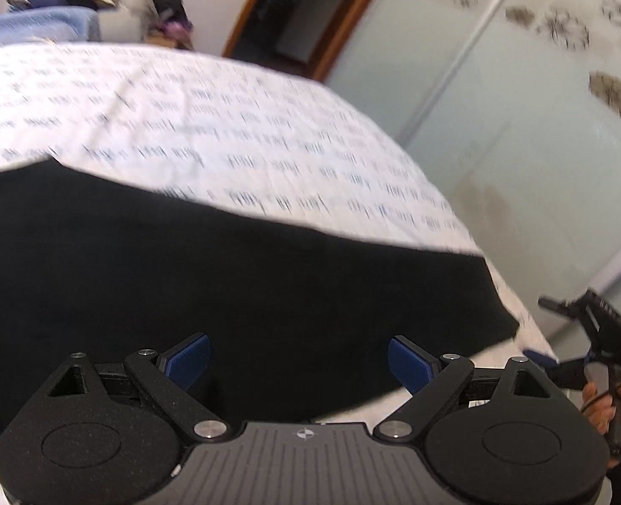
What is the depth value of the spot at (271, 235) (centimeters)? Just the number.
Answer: 27.8
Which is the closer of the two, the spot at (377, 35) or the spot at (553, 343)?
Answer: spot at (553, 343)
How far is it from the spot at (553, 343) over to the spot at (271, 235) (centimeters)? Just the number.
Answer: 70.4
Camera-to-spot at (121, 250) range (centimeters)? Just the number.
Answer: 19.7
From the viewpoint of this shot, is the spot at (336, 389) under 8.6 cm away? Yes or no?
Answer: No.
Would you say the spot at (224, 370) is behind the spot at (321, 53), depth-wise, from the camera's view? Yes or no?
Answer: No.
